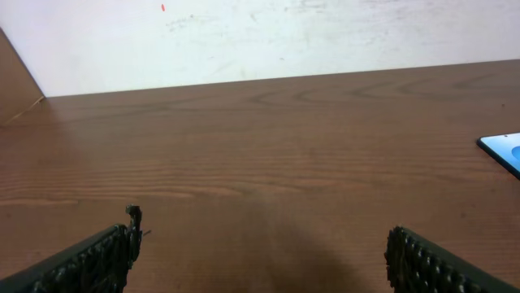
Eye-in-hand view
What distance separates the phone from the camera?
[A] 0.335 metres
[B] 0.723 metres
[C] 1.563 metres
A
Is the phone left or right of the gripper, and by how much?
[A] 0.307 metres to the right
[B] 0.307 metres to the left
A
